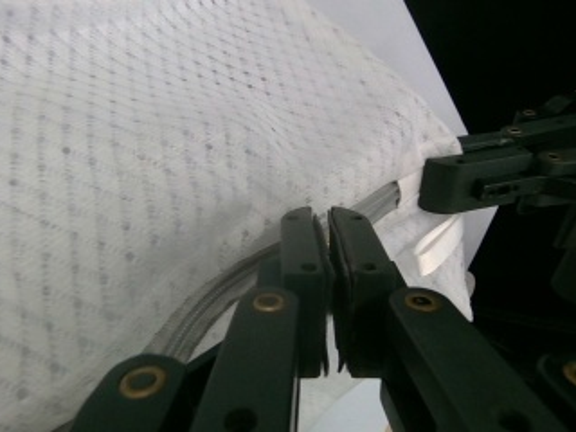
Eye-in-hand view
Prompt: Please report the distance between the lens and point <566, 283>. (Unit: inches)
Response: It's 8.0in away.

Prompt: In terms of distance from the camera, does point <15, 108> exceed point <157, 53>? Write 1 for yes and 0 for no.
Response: 0

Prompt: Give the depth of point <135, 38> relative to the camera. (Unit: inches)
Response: It's about 6.0in away.

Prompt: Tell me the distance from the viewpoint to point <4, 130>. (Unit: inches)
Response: Roughly 4.5in from the viewpoint.

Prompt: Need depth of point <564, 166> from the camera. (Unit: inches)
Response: Point <564, 166> sits about 5.1in away.

